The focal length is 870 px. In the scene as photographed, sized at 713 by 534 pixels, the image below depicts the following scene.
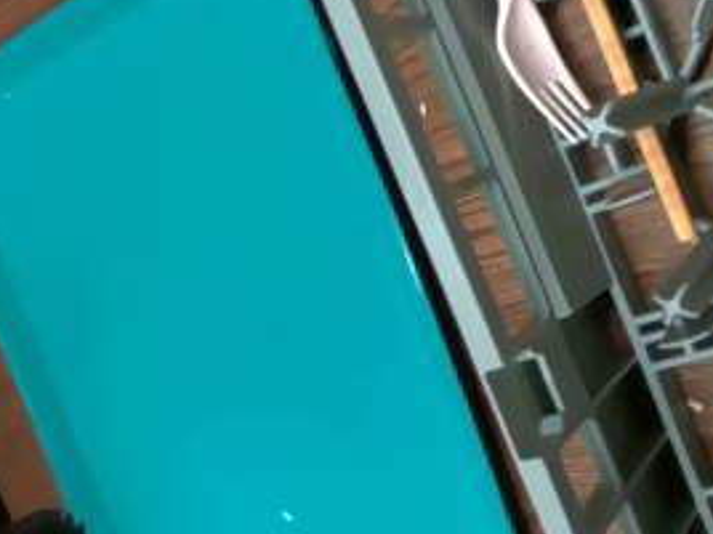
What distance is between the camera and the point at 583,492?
0.29 metres

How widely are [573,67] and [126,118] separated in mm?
246

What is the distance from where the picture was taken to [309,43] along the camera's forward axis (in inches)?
15.03

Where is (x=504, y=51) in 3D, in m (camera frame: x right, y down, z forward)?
(0.051, -0.074, 0.291)

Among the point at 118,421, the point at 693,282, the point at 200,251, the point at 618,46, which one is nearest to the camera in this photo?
the point at 693,282

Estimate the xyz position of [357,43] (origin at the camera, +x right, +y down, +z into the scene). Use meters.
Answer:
(0.001, -0.064, 0.248)

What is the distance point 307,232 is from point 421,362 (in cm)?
8.1

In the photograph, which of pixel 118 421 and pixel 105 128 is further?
pixel 118 421

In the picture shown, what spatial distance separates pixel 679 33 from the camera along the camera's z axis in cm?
28.0

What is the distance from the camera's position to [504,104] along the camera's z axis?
0.935 feet

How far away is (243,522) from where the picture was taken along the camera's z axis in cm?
49.0

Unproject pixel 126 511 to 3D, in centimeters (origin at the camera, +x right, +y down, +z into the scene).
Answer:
(-13.5, 14.6, 54.9)

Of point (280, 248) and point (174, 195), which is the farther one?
point (174, 195)

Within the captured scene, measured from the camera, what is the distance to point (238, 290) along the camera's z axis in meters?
0.45

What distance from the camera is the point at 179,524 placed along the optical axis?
52.3 centimetres

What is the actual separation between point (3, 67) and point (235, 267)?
0.562ft

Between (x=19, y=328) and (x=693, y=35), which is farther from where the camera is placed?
(x=19, y=328)

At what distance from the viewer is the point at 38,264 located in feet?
1.74

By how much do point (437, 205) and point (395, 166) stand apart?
0.02 m

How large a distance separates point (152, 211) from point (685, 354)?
0.28 m

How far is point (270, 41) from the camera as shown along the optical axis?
39.4 centimetres

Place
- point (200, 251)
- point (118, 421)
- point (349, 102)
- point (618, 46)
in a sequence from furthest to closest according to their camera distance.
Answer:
point (118, 421) → point (200, 251) → point (349, 102) → point (618, 46)

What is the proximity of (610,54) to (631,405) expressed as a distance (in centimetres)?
12.7
